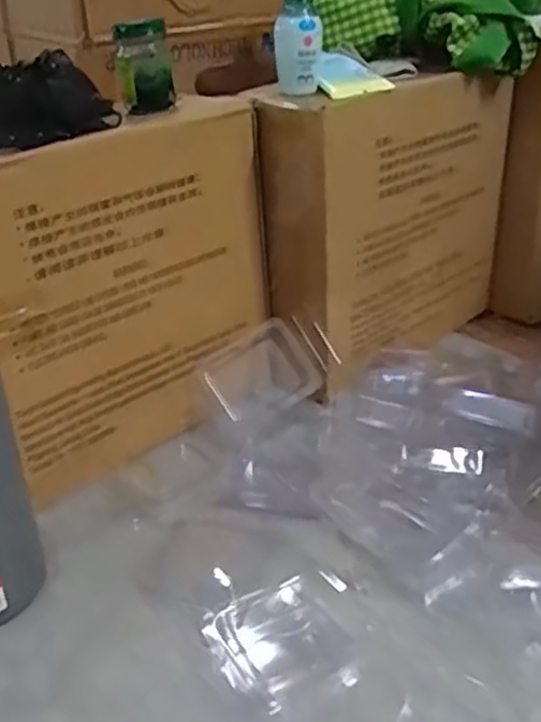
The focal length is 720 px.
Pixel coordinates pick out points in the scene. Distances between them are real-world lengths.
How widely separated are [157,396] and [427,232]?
1.015 feet

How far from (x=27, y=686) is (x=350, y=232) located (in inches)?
16.42

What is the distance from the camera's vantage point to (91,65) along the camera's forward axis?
2.355ft

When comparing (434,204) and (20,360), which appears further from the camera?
(434,204)

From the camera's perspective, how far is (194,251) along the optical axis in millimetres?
601

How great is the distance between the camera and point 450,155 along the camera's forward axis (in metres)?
0.683

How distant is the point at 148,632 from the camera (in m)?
0.470

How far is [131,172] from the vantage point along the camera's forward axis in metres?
0.536

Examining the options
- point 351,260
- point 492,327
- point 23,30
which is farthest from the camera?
point 23,30

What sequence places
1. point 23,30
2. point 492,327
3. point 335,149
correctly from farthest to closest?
1. point 23,30
2. point 492,327
3. point 335,149

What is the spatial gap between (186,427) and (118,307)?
14.5 centimetres

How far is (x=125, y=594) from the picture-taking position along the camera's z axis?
49.9 centimetres

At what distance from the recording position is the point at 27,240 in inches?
19.17

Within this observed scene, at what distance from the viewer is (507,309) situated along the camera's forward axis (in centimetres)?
83.7

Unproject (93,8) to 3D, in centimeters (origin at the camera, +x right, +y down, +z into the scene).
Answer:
(-18.3, -36.7, 72.3)

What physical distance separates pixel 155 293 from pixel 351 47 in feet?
1.018

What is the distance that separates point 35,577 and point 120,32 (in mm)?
409

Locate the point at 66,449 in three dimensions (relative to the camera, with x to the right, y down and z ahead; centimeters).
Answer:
(-16.4, 7.1, 57.6)

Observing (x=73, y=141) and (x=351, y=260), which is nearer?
(x=73, y=141)

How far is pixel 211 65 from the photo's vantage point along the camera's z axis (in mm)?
777

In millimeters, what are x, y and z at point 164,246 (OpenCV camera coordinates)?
(-85, -93, 577)

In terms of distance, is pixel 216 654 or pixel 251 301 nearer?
pixel 216 654

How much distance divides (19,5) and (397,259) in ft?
2.125
